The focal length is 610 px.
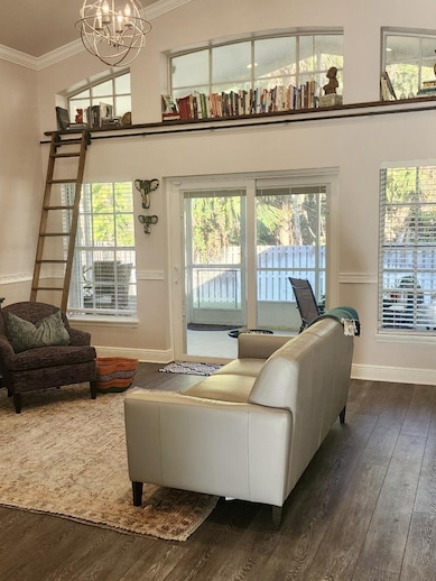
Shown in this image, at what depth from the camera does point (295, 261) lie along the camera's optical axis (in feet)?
20.9

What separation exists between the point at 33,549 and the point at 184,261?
431 centimetres

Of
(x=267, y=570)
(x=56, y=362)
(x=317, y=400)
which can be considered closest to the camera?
(x=267, y=570)

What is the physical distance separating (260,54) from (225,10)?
1.81 ft

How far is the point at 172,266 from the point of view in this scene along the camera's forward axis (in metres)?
6.81

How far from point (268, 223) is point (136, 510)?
12.5ft

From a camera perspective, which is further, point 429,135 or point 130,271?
point 130,271

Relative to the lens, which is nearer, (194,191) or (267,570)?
(267,570)

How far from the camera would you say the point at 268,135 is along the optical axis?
623 cm

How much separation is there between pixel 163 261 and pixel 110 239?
75 centimetres

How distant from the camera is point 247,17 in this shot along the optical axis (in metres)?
6.14

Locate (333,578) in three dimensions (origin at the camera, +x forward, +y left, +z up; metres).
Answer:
(2.66, -0.50, -1.24)

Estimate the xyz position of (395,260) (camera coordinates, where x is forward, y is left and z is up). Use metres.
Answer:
(5.88, -1.67, 0.28)

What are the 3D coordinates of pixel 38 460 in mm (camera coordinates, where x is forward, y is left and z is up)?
(3988, 1185, -1121)

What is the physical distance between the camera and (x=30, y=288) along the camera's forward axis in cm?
707

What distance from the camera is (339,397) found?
4.23m

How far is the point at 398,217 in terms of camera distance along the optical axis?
5.83m

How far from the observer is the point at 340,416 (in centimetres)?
470

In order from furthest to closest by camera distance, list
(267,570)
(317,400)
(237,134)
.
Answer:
1. (237,134)
2. (317,400)
3. (267,570)

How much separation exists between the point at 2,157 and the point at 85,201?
1046mm

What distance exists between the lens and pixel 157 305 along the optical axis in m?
6.89

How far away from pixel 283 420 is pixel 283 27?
14.7 feet

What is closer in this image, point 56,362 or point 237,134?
point 56,362
